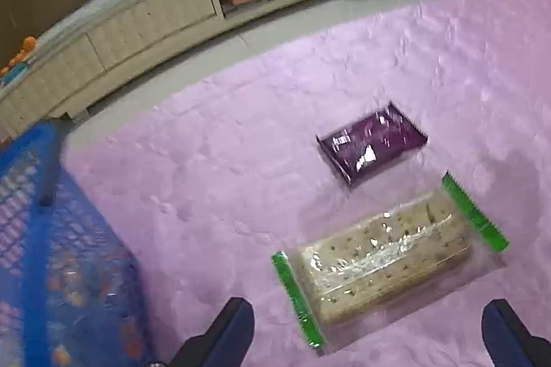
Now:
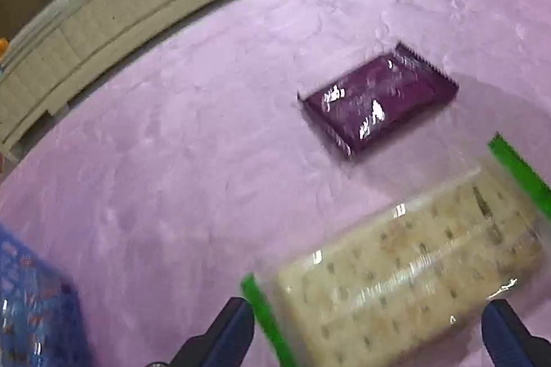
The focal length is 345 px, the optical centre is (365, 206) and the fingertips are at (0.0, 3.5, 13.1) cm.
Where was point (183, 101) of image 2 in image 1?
[229, 131]
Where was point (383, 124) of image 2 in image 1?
[373, 162]
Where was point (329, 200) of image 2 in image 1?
[334, 209]
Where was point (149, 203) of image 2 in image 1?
[204, 202]
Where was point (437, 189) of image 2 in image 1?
[403, 205]
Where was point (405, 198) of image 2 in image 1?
[383, 209]
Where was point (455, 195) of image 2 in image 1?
[413, 208]
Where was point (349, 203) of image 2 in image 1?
[346, 211]
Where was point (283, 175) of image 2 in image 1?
[303, 191]
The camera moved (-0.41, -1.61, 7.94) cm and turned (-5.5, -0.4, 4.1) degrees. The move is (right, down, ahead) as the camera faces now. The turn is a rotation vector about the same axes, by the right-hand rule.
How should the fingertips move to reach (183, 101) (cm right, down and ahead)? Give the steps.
Same point in image 1: (229, 131)
Lens distortion: too large to triangulate
Estimated depth ≈ 19.6 cm
Right of the camera ≈ -11.9 cm
Down from the camera ≈ -6.9 cm
Offset = (right, down, depth) - fingertips = (-11.9, -6.9, 19.6) - (0.0, 3.5, 13.1) = (-11.9, -10.4, 6.5) cm
Between the fingers? no
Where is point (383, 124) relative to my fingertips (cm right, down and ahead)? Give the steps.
Same point in image 1: (373, 162)
Lens distortion: small
Without the rotation = (373, 162) rotated by (5.5, 0.4, -4.1) degrees = (371, 127)
Shift in x = 371 - 383 = -12 px
Pixels from centre = 371 - 365 = 6 px
Depth = (focal length · move right - pixels from centre · move ahead) / shift = (345 · (-0.41) - 6 · 7.94) / (-12) = (-141.45 - 47.64) / (-12) = -189.09 / (-12) = 15.8 cm
Right of the camera = (x - centre x) · depth / focal length = (383 - 365) · 15.8 / 345 = 0.8 cm
Down from the camera = (y - centre y) · depth / focal length = (124 - 206) · 15.8 / 345 = -3.8 cm
Offset = (right, down, depth) - fingertips = (0.8, -3.8, 15.8) - (0.0, 3.5, 13.1) = (0.8, -7.3, 2.7) cm
Between the fingers? no
